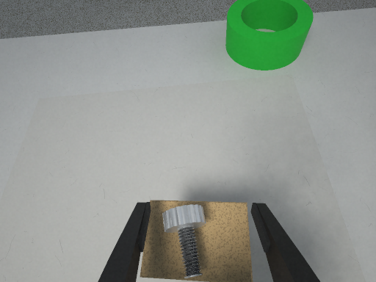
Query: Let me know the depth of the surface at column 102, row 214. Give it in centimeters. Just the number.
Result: 24.9
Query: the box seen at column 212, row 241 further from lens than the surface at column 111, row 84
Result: no
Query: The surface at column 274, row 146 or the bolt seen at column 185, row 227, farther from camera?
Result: surface at column 274, row 146
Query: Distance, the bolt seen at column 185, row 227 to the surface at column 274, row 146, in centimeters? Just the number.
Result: 18.1
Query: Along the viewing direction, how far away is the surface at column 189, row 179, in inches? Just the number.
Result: 10.2
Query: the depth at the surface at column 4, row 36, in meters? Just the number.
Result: 2.128
